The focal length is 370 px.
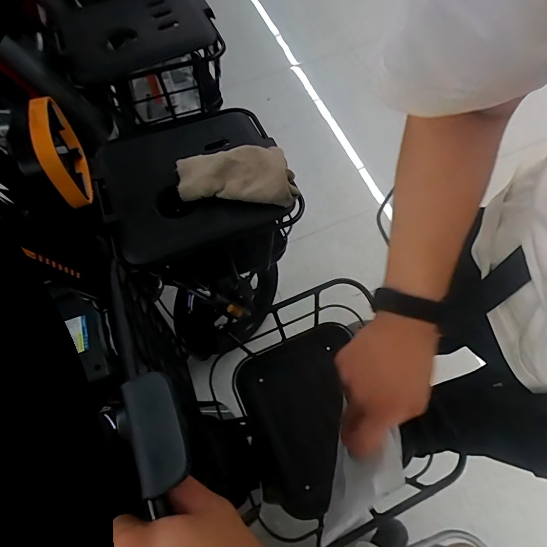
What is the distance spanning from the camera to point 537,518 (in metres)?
1.04

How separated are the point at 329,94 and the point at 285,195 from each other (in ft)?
3.40

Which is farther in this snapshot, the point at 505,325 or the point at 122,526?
the point at 505,325

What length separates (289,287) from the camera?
130.1 centimetres

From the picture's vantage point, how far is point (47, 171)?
47.8 cm

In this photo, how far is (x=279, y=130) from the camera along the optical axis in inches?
58.56

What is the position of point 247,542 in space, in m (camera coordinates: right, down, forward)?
(-0.013, 0.138, 0.191)

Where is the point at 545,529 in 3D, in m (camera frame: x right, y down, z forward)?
(0.749, 0.705, 1.030)

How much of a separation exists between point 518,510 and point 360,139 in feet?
4.34

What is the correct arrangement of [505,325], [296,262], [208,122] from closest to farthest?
[505,325] → [208,122] → [296,262]

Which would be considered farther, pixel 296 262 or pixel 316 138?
pixel 316 138

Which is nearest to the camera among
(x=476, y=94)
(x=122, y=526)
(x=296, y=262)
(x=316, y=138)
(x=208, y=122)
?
(x=122, y=526)

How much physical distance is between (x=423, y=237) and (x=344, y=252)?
38.29 inches

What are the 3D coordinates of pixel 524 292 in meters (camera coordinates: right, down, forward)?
(0.259, 0.019, 0.386)

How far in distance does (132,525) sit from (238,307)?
77.8 cm

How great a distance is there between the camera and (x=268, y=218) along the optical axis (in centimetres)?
59.3

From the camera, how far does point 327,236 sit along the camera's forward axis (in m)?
1.34

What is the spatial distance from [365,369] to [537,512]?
1.11m

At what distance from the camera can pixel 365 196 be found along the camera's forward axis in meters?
1.41

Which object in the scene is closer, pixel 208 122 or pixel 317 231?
pixel 208 122

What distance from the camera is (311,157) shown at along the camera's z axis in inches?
58.42

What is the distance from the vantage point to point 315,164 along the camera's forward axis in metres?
1.48

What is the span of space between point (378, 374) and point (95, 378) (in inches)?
28.70
